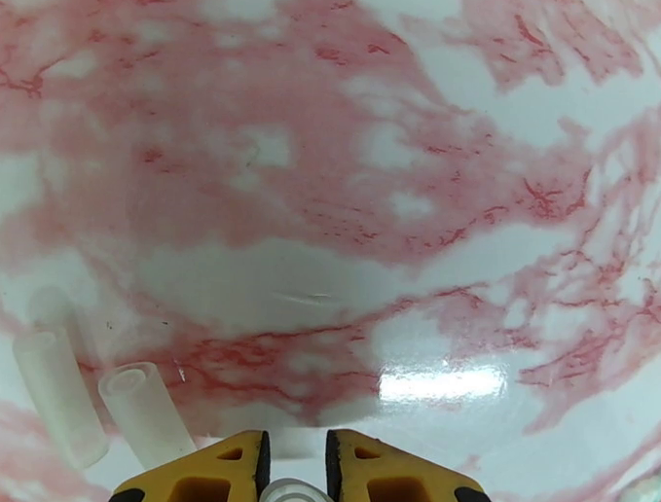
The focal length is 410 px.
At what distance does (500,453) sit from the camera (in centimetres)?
11.4

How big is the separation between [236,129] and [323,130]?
1.7cm

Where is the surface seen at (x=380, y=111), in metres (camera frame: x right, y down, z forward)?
(0.010, -0.027, 0.079)

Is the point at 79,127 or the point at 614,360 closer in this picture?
the point at 79,127

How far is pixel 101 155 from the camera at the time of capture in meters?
0.073

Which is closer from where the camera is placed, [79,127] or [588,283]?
[79,127]

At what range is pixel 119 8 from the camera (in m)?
0.064

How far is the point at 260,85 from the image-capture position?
2.91 inches

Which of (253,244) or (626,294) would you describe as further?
(626,294)

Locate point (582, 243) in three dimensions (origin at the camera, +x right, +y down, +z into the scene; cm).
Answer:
(6.8, -0.2, 9.5)

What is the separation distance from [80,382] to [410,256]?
86 millimetres

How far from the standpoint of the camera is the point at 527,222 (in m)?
0.091

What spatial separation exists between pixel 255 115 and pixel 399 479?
0.076m

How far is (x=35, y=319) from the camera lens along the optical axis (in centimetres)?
8.0

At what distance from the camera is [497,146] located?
0.276 ft

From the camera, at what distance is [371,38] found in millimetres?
74

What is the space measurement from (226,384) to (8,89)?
8.6 centimetres

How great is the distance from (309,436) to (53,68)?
0.350 feet

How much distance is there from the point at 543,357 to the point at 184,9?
4.91 inches

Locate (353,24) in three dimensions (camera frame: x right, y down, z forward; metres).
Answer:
(0.005, -0.044, 0.073)

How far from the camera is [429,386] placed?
10.0 cm
